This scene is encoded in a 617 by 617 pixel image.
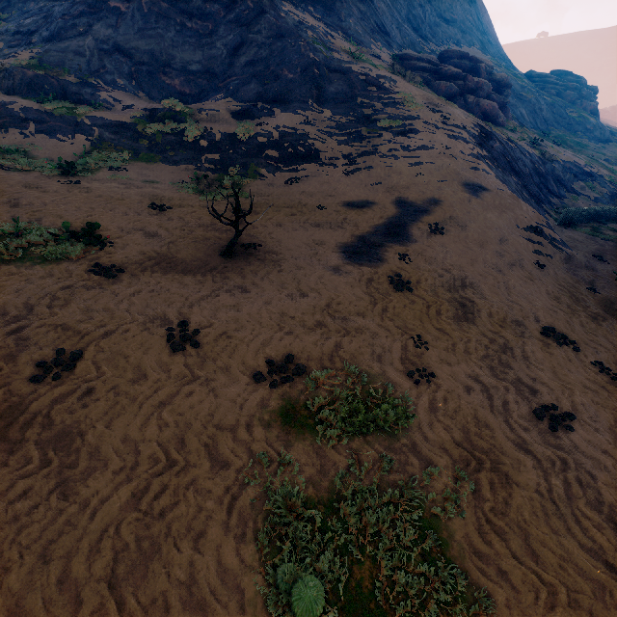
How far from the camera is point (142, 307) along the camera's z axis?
627 centimetres

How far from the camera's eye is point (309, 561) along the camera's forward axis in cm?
312

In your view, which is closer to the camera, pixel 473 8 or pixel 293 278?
pixel 293 278

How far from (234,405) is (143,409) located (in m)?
1.25

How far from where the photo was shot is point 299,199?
13242mm

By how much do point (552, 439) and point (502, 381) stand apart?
1.23 meters

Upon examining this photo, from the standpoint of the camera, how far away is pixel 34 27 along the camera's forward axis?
20.7 meters

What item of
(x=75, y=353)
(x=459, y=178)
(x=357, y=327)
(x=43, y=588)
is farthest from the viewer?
(x=459, y=178)

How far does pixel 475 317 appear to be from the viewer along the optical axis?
7.68m

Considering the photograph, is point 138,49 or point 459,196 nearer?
point 459,196

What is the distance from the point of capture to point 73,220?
30.2 feet

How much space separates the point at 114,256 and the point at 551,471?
31.9 feet

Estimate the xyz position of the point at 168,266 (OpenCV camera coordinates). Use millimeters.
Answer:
(-3510, -1049, 7719)

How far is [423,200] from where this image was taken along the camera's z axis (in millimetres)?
12953

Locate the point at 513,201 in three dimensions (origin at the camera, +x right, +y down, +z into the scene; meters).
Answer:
(9.30, -4.88, 14.01)

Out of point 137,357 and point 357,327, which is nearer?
point 137,357

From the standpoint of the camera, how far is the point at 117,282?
6848mm

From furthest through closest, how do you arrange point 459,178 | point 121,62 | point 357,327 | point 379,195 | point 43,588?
point 121,62
point 459,178
point 379,195
point 357,327
point 43,588

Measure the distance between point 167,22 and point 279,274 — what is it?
924 inches

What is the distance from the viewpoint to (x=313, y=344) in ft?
19.8

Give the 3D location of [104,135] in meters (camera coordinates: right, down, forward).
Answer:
(-10.40, -8.83, 15.74)

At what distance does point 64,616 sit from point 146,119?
20387 mm

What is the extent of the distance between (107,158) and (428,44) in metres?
46.1
